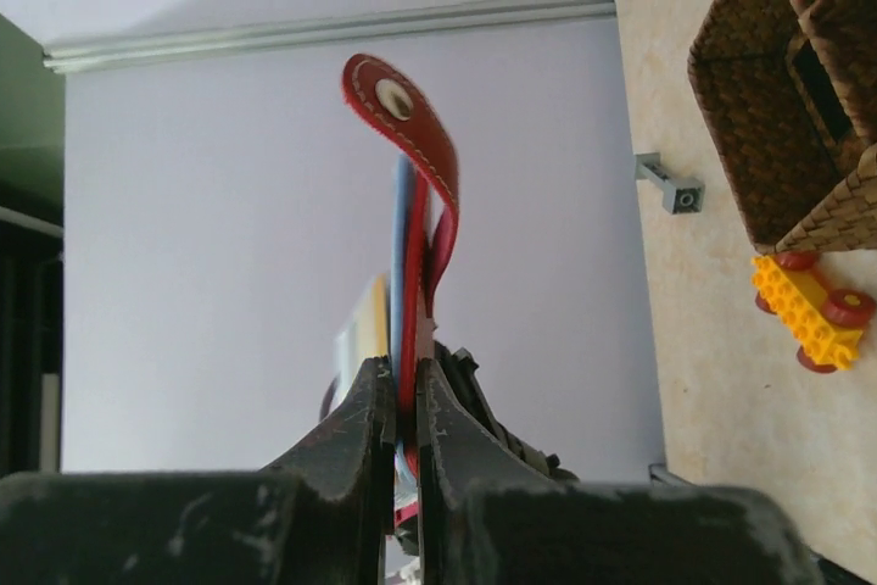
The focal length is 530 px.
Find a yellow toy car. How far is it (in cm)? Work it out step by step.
Location: (810, 306)
Edges: (754, 265), (856, 346)
Size in the image = sqrt((856 - 754)**2 + (346 - 265)**2) = 130 px
Physical size ~ 9.6 cm
Depth = focal length * physical size / size in the image = 530 * 9.6 / 130 = 39.1 cm
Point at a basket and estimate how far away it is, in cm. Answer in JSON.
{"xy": [806, 135], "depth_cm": 39.0}
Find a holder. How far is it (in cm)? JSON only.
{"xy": [409, 122], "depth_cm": 11.8}
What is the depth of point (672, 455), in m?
0.703
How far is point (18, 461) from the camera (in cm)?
205.1
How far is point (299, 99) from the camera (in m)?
0.870
